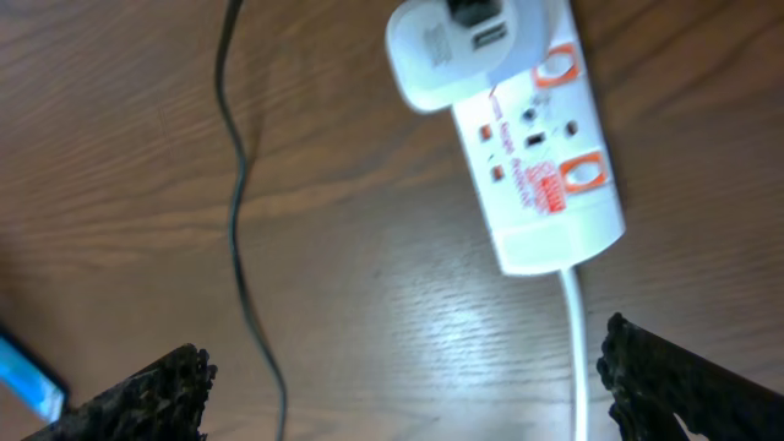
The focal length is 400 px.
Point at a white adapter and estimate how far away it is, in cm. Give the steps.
Location: (463, 43)
Edge pixels: (388, 56), (544, 56)
Size in the image = 544 - 388 = 156 px
True size ≈ 6.9 cm
Distance = focal length · true size / size in the image = 400 · 6.9 / 156 = 17.7 cm
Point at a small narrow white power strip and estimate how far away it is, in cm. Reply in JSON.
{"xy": [527, 118], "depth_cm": 19.9}
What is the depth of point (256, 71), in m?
0.273
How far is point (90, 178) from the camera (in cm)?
36.1
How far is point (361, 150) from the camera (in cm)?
26.2
